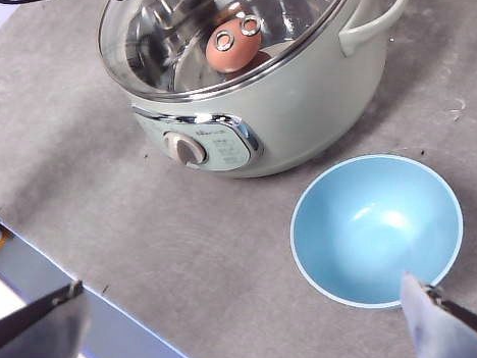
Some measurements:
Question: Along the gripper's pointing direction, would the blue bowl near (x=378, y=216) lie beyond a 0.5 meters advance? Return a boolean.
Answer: False

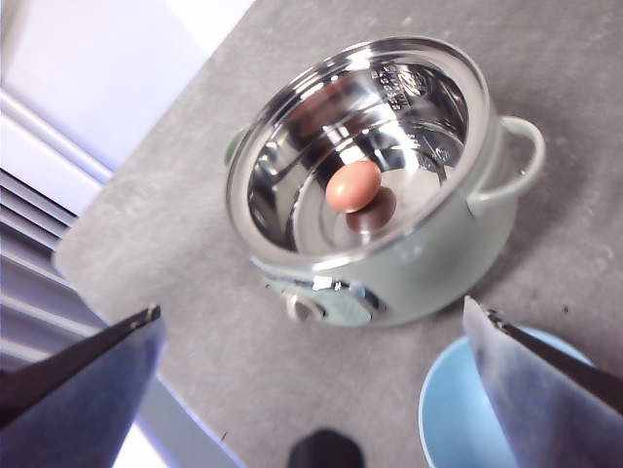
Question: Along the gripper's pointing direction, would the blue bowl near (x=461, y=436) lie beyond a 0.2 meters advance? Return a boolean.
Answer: False

